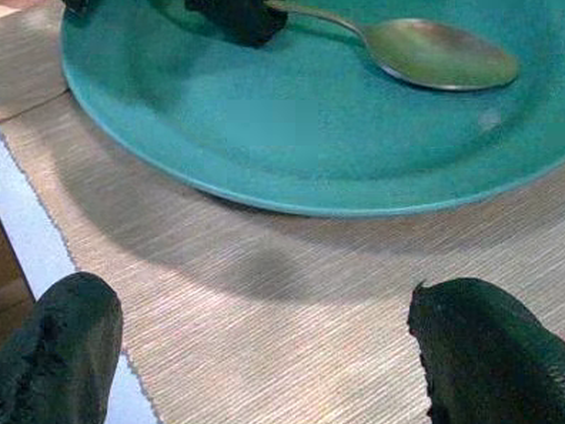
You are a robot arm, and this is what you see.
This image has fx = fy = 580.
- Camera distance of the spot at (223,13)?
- 0.259 m
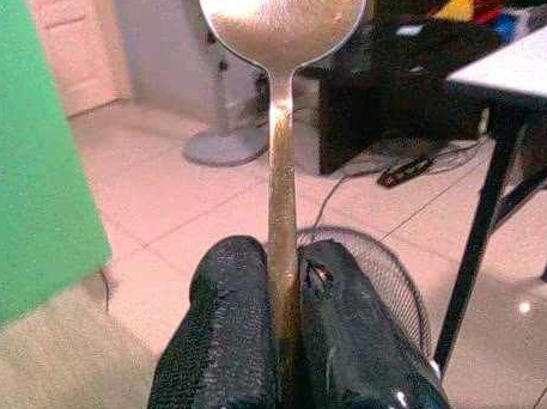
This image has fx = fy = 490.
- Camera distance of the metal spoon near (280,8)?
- 0.126 m
